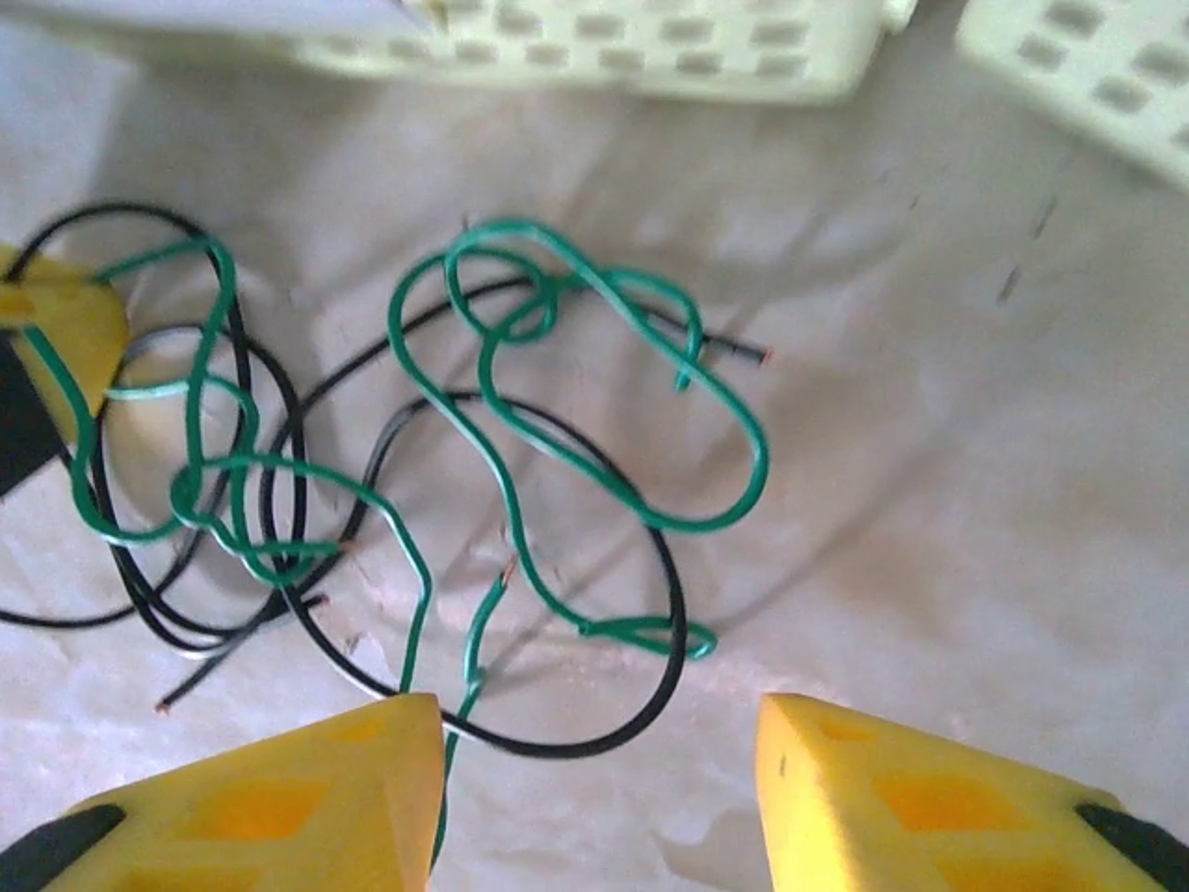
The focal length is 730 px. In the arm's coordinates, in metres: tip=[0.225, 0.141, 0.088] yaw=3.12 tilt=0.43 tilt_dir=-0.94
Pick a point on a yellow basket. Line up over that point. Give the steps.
Yellow basket: pixel (614, 47)
Going straight down, the gripper lands at: (689, 569)
Error right in the picture: about -0.010 m
Error up in the picture: about 0.105 m
Picture right, in the arm's axes = (cos(yaw), sin(yaw)) = (cos(3.12), sin(3.12)) = (-1.000, 0.022)
Picture up, in the arm's axes = (-sin(yaw), cos(yaw)) = (-0.022, -1.000)
Move = error right * picture right + error up * picture up = -0.010 * (-1.000, 0.022) + 0.105 * (-0.022, -1.000) = (0.008, -0.105) m
New position = tip + move = (0.225, 0.141) + (0.008, -0.105) = (0.233, 0.036) m
Length of the move = sqrt(0.008^2 + (-0.105)^2) = 0.105 m
Lined up before the move (within 0.02 m)? 0.105 >= 0.02, so no
